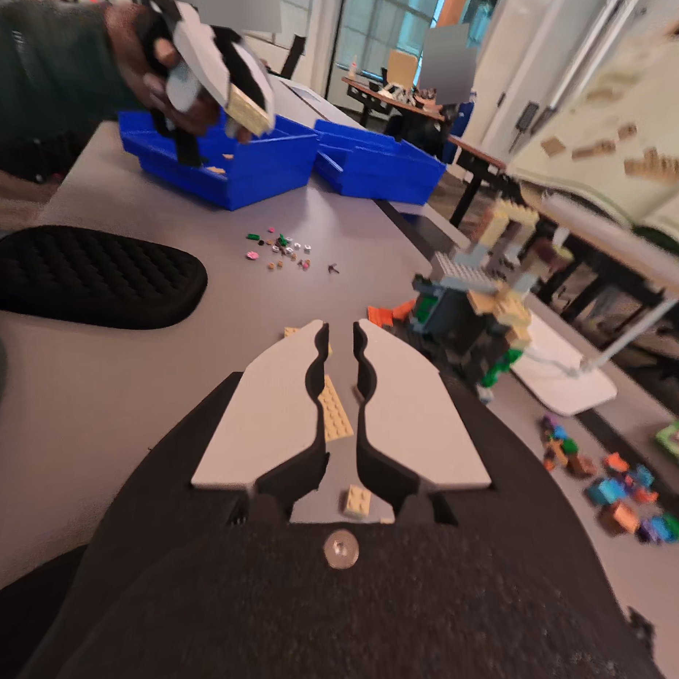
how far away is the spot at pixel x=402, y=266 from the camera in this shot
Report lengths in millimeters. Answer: Close to 508 millimeters.
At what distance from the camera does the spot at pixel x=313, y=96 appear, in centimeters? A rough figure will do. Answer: 139 centimeters.
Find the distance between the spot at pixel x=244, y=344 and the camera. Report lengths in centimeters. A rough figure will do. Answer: Looks like 29 centimeters.
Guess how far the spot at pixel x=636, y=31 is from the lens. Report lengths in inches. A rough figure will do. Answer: 133 inches from the camera.
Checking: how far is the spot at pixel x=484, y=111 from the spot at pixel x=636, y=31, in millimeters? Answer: Best guess: 1653 millimeters.
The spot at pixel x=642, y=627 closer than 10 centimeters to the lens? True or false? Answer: false
